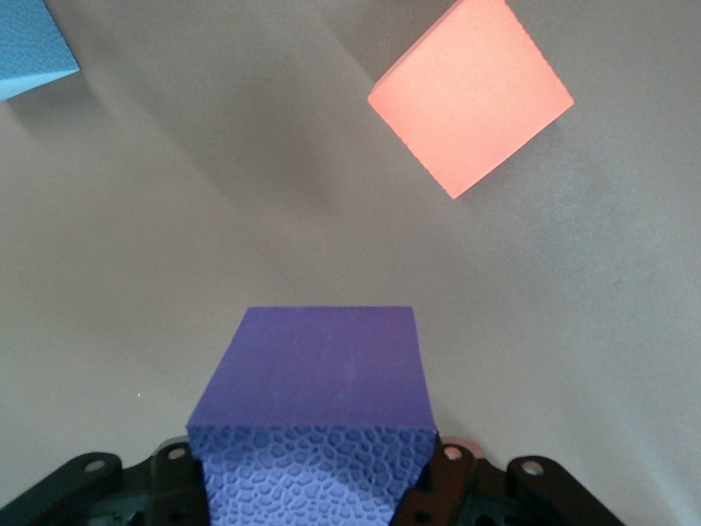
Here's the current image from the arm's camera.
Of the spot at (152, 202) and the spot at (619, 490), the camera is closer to the spot at (152, 202).
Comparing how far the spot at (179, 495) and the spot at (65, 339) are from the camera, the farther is the spot at (65, 339).
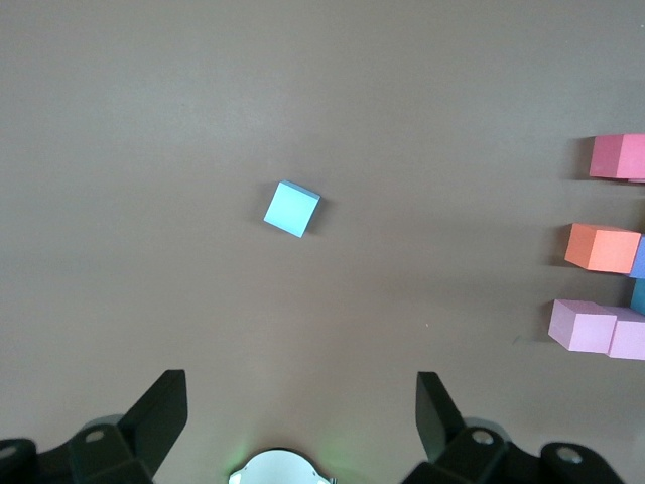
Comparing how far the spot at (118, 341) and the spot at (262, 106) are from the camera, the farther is the spot at (118, 341).
